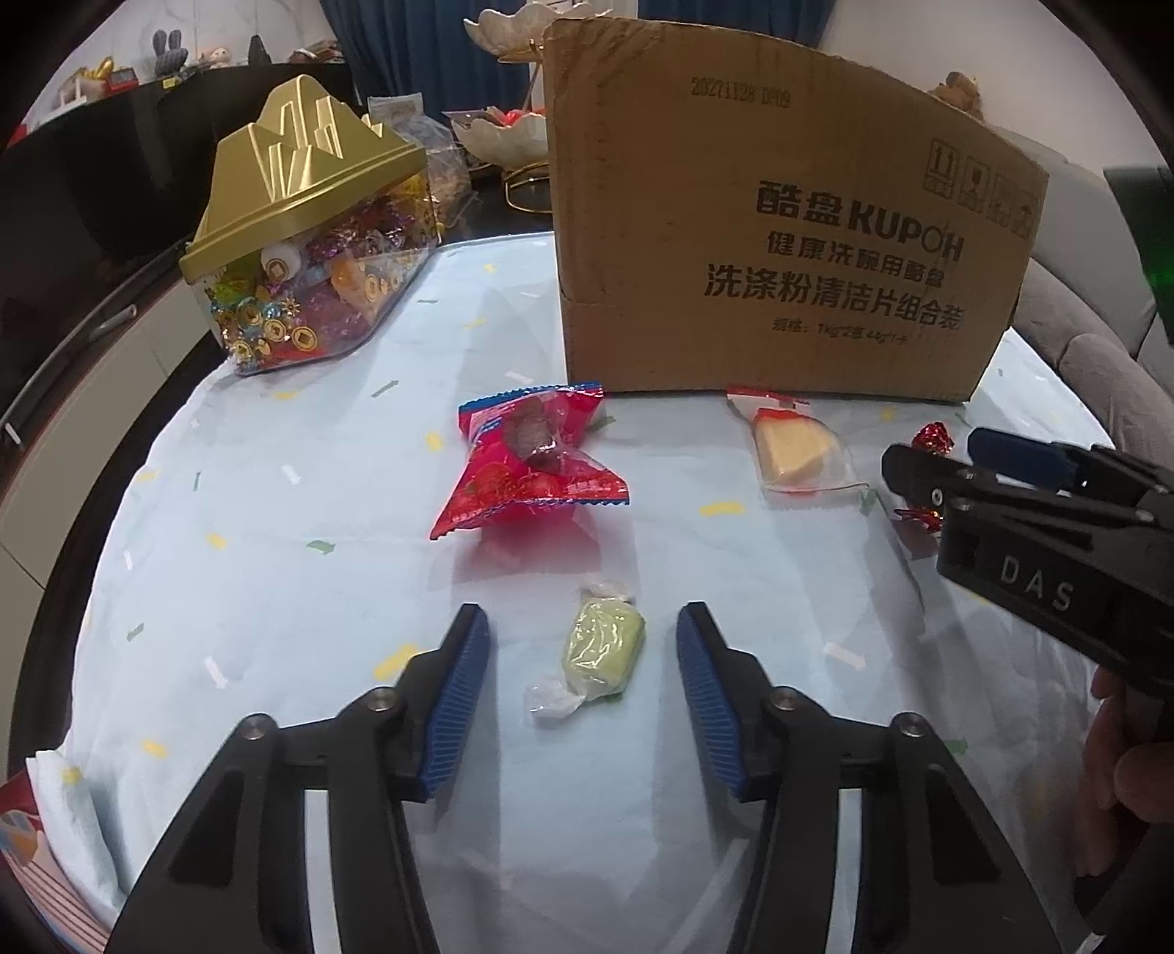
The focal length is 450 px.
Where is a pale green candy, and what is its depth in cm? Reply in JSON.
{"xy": [605, 641], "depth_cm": 11.5}
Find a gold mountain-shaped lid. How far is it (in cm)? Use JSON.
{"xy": [307, 160], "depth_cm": 16.2}
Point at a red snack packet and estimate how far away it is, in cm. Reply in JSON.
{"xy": [527, 465], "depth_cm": 13.0}
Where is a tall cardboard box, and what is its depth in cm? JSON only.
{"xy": [772, 213], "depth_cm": 12.3}
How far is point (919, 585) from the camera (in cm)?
12.5
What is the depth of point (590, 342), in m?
0.166
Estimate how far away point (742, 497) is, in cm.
15.4
